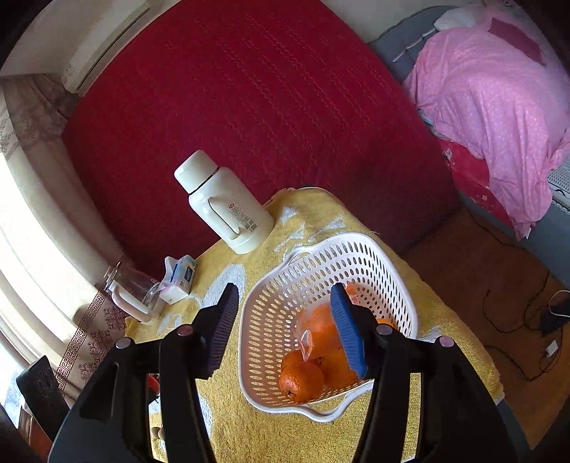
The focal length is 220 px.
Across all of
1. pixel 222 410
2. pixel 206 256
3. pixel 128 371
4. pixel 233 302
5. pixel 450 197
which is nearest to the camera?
pixel 128 371

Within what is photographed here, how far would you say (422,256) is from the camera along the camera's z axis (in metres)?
0.947

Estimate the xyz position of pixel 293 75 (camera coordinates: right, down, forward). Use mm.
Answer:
(51, -710, 797)

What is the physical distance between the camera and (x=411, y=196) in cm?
92.8

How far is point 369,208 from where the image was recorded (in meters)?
0.969

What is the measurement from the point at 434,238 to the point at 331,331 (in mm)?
1086

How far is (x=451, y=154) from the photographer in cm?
80.8

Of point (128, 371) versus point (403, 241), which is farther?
point (403, 241)

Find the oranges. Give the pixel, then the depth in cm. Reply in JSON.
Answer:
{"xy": [303, 381], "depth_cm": 14.7}

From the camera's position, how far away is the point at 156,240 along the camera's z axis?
1074 mm

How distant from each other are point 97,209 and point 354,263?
146.7 cm

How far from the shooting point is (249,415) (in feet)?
0.641

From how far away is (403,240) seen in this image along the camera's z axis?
1.013 m

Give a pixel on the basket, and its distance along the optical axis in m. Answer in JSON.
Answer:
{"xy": [271, 321], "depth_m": 0.252}

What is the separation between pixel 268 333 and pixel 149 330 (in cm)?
50.0

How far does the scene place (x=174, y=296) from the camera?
520 mm

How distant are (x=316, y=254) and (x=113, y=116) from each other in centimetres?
133.2

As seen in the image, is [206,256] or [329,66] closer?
[206,256]

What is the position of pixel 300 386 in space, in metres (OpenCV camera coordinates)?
(0.015, 0.123, 0.144)
